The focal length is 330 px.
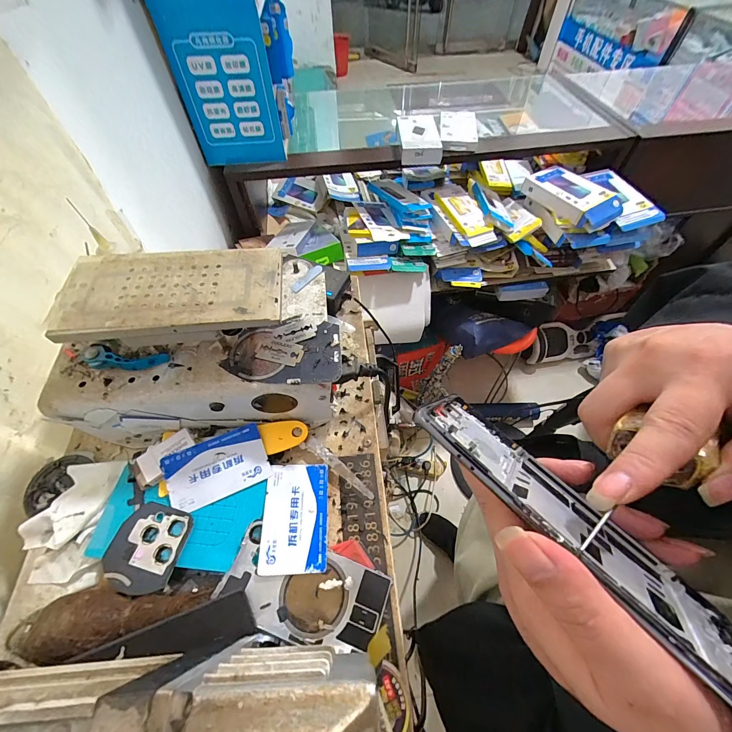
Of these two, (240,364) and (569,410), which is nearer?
(240,364)

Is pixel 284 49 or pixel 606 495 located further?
pixel 284 49

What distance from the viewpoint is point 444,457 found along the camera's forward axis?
1344 millimetres

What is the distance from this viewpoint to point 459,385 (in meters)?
1.553

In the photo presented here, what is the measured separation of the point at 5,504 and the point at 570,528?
0.481 meters

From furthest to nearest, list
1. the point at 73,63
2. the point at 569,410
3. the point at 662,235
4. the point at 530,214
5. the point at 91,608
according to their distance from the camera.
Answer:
the point at 662,235
the point at 530,214
the point at 569,410
the point at 73,63
the point at 91,608

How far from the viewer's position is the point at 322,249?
3.156 ft

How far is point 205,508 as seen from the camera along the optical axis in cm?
28.1

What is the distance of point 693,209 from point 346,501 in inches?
71.93

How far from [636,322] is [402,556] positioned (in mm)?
1496

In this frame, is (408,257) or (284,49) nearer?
(284,49)

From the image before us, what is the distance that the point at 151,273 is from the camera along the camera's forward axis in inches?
10.42

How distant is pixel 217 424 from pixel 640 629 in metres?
0.313

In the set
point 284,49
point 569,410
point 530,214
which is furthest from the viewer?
point 530,214

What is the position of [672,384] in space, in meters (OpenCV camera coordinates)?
(0.156, 0.009, 0.167)

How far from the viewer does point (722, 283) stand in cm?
20.0

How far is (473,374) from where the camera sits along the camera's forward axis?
5.063 ft

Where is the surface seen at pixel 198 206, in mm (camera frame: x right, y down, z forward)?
(-431, -412, 843)

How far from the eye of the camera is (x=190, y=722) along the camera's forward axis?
0.430 feet

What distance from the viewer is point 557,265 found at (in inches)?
42.58

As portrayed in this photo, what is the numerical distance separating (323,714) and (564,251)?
122.6 centimetres

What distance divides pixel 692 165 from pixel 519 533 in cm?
166.5

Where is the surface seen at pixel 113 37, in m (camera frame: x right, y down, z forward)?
(-0.424, -0.552, 0.550)
